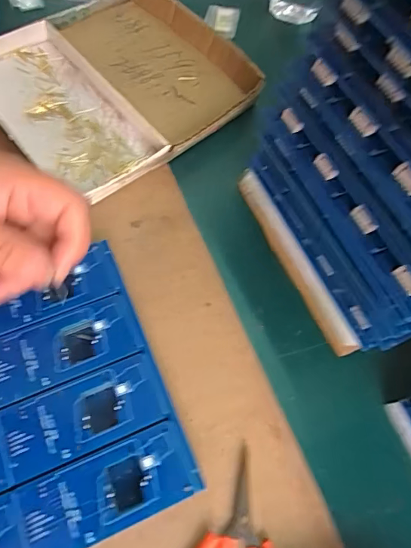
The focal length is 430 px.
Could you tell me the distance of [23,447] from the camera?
0.24 m

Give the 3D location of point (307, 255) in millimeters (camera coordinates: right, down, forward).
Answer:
(73, -16, 325)

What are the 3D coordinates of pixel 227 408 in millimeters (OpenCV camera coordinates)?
(12, 83, 285)

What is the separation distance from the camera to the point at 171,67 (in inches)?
15.21

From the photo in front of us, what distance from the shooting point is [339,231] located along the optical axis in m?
0.28

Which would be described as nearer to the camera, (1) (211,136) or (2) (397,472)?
(2) (397,472)

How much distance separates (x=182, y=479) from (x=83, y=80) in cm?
33.3

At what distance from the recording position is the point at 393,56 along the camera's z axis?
20.6 centimetres

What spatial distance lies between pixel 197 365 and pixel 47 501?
115 mm

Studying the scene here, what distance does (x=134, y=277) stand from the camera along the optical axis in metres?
0.31

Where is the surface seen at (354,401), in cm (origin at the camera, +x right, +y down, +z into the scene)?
(9.4, 8.0, 30.1)

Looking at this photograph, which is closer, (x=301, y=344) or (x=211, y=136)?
(x=301, y=344)

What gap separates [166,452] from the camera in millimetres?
251

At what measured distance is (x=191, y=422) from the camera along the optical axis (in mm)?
279

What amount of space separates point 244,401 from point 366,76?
0.672ft

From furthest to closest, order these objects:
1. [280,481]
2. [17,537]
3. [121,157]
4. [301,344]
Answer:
[121,157]
[301,344]
[280,481]
[17,537]

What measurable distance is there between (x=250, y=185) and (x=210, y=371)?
0.493ft

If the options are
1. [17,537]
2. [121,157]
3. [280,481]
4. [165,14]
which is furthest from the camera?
[165,14]

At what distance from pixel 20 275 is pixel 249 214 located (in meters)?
0.20

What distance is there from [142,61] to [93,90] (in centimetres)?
5.7

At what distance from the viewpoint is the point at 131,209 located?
0.33 m

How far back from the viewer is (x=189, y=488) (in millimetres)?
246
